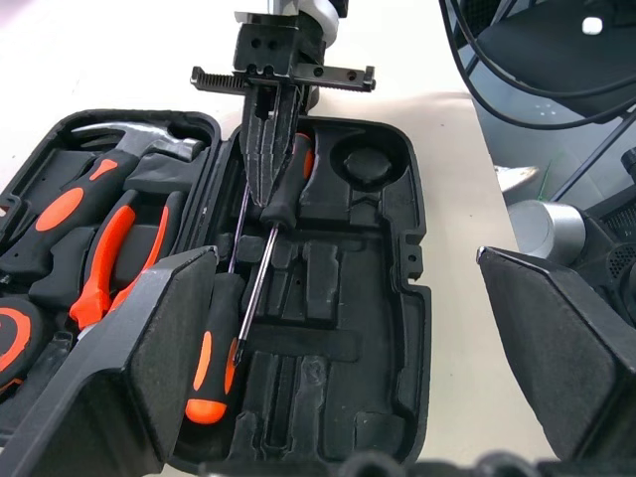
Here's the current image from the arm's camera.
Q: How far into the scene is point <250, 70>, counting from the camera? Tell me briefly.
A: About 229 mm from the camera.
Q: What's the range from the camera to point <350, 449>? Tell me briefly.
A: The depth is 188 mm.
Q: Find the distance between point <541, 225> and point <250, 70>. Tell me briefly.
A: About 337 mm apart.
